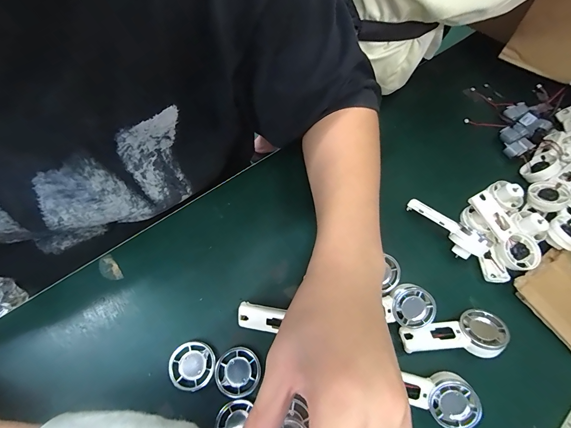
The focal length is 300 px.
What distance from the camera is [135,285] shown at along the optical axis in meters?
0.303

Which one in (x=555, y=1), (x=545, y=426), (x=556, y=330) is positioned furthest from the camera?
(x=555, y=1)

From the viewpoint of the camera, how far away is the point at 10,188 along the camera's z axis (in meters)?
0.222

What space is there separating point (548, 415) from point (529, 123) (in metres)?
0.359

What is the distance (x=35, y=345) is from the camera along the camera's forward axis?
27.3 cm

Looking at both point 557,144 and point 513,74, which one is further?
point 513,74

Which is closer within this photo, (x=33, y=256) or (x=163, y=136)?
(x=163, y=136)

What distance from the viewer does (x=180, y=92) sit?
10.10 inches

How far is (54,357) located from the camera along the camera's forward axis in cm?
27.1

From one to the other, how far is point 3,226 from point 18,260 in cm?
11.8

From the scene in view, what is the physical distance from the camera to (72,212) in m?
0.252

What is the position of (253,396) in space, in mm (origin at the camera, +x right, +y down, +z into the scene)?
(-27, 155, 258)

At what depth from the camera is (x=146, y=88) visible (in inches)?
9.14

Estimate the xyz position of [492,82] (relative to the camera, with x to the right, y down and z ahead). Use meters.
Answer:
(0.321, -0.204, 0.472)

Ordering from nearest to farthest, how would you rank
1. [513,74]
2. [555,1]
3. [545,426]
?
[545,426]
[555,1]
[513,74]

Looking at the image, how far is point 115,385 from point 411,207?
0.341 metres

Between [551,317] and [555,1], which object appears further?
[555,1]

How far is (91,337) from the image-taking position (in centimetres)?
27.9

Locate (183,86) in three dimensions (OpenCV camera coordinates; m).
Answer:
(-0.084, -0.105, 0.250)

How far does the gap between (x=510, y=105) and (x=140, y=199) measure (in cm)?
51.2

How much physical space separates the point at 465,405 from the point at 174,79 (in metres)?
0.351

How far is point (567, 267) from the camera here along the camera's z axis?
329 millimetres

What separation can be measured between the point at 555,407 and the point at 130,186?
17.53 inches
